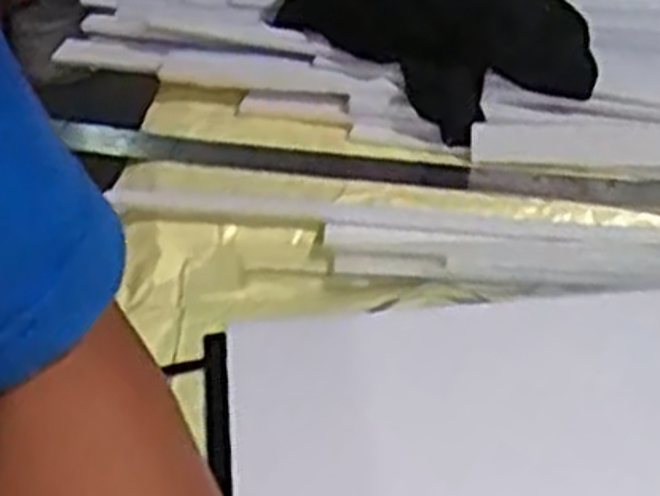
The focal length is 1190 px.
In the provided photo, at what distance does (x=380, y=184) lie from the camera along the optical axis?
745 millimetres

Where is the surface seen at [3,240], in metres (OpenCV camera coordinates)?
(-0.087, -0.002, 0.325)

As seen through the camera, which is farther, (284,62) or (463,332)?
(284,62)

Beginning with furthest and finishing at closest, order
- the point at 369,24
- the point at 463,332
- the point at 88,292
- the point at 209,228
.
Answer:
the point at 369,24 → the point at 209,228 → the point at 463,332 → the point at 88,292

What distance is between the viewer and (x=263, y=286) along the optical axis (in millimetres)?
679

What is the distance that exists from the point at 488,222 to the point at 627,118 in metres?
0.121

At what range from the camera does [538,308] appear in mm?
640

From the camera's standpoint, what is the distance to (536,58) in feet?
2.501

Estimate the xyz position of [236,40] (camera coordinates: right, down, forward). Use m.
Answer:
(-0.066, -0.147, 0.843)

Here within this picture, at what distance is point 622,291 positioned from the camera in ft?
2.137

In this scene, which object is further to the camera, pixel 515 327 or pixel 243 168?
pixel 243 168

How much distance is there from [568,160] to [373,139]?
0.127 m

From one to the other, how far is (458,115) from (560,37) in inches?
3.36

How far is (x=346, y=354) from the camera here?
2.050 feet

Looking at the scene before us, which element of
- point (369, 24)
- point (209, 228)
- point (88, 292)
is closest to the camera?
point (88, 292)

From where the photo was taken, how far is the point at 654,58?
77.4cm

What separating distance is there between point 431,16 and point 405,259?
0.192m

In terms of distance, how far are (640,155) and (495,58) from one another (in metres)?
0.114

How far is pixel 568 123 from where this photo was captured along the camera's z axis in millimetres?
755

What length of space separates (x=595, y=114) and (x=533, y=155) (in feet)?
0.162

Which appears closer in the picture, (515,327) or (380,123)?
(515,327)

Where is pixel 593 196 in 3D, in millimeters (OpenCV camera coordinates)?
(164, -32, 732)

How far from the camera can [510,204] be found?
0.731m
